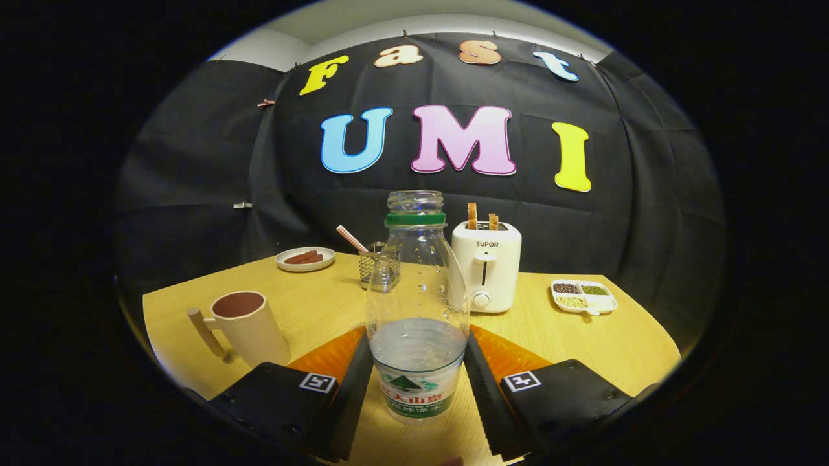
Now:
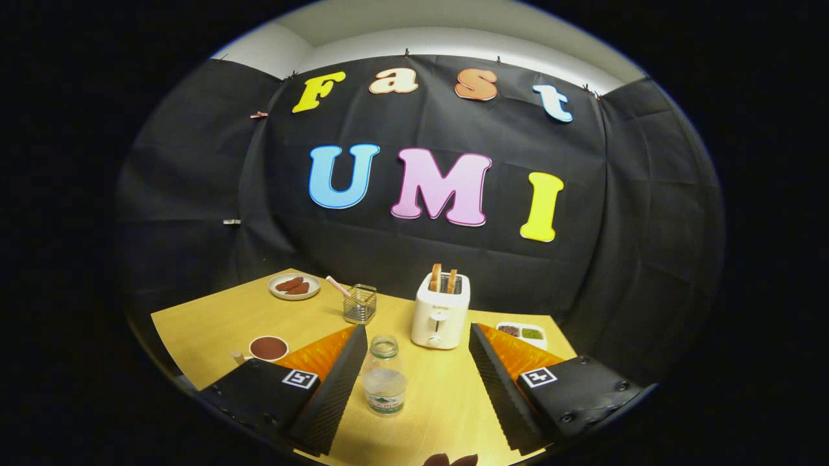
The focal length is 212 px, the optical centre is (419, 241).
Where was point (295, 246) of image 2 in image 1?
[310, 224]
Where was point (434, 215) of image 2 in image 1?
[459, 166]
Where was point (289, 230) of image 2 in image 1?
[302, 206]
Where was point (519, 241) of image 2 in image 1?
[556, 191]
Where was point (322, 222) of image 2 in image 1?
[338, 191]
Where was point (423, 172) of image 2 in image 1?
[442, 126]
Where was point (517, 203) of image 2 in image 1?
[545, 151]
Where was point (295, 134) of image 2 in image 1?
[303, 113]
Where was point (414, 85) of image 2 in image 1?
[419, 57]
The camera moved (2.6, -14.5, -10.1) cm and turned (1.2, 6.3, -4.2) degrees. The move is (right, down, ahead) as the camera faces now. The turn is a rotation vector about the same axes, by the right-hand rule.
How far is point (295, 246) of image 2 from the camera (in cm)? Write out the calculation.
Match in image 1: (310, 224)
Lens distortion: too large to triangulate
Estimated depth ~ 90.8 cm
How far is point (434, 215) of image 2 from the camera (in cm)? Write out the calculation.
Match in image 1: (459, 166)
Lens distortion: too large to triangulate
Estimated depth ~ 77.3 cm
